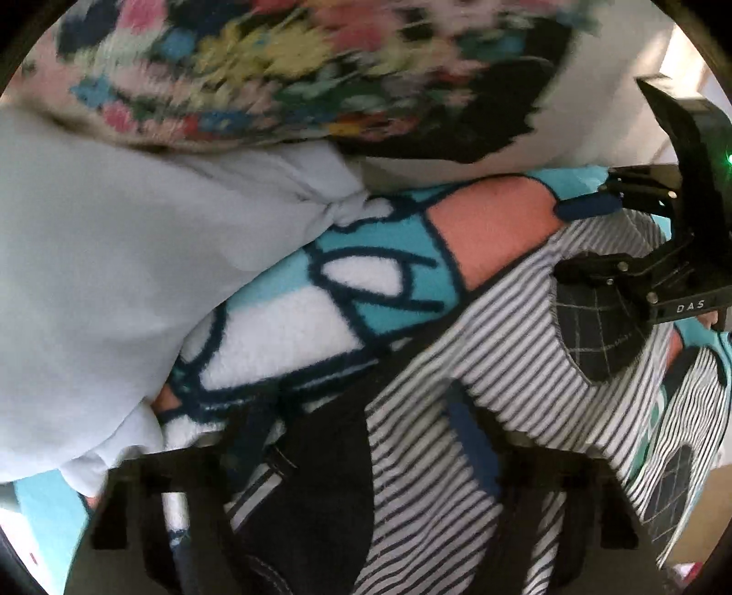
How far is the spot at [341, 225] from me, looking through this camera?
6 inches
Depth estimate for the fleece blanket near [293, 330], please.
5 inches
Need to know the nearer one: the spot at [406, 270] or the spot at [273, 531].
the spot at [273, 531]
